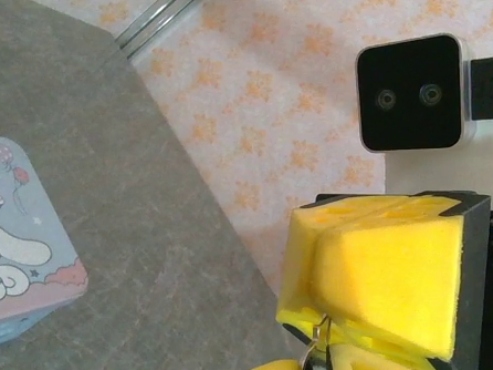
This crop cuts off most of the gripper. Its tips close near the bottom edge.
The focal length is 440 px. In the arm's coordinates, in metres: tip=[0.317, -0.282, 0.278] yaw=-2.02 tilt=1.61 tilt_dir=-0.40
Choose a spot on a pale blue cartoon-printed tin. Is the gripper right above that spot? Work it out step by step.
Pale blue cartoon-printed tin: at (21, 269)
Going straight down, the gripper lands at: (312, 368)
Error right in the image ≈ -0.051 m
Error up in the image ≈ 0.155 m
Image right, in the arm's axes = (cos(yaw), sin(yaw)) = (cos(-2.02), sin(-2.02)) = (-0.434, -0.901)
Image up, in the arm's axes = (-sin(yaw), cos(yaw)) = (0.901, -0.434)
Move = error right · image right + error up · image up = -0.051 · (-0.434, -0.901) + 0.155 · (0.901, -0.434) = (0.162, -0.021) m
Goal = tip + move = (0.317, -0.282) + (0.162, -0.021) = (0.479, -0.303) m
Distance to move = √(0.162² + (-0.021)²) = 0.163 m
Lined up (within 0.02 m)? 0.163 ≥ 0.02, so no
